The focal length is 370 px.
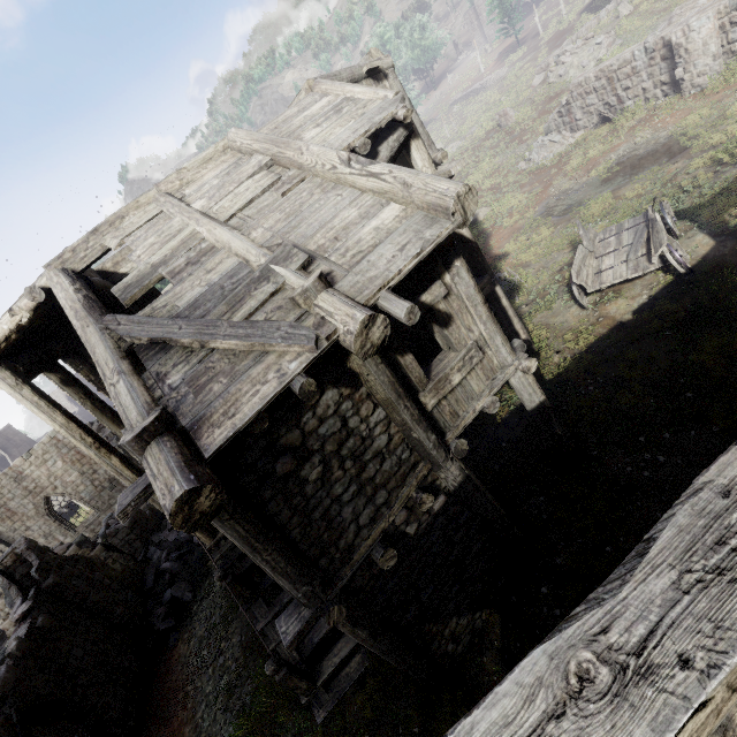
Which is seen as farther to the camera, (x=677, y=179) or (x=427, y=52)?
(x=427, y=52)

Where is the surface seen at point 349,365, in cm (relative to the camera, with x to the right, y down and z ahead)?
(-26, -4, 502)

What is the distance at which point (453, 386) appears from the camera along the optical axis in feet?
19.6

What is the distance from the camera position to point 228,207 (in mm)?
6625

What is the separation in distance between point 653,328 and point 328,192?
26.3ft

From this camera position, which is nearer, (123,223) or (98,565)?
(123,223)

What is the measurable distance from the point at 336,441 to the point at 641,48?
21904 mm

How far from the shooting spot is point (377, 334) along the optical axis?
4309 mm

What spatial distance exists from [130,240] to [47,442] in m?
24.0

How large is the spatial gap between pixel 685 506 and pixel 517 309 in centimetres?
1247

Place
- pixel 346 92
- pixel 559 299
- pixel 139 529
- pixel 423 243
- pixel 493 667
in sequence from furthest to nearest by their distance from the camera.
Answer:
pixel 139 529 → pixel 559 299 → pixel 346 92 → pixel 493 667 → pixel 423 243

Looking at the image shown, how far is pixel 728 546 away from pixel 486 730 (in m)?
1.06

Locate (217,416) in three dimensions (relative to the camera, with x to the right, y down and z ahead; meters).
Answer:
(-1.68, 0.53, 4.09)

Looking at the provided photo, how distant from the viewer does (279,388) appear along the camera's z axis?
4070mm

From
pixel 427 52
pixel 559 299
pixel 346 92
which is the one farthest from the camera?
pixel 427 52

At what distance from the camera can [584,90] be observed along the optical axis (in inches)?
730

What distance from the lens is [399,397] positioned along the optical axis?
530 centimetres

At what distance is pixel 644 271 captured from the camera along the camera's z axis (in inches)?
349

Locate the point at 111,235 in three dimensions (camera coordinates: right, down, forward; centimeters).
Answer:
(-507, -262, 727)

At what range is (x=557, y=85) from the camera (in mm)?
25922

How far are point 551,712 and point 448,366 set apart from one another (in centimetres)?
488

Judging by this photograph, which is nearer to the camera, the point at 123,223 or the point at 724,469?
the point at 724,469

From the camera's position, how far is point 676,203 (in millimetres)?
10734
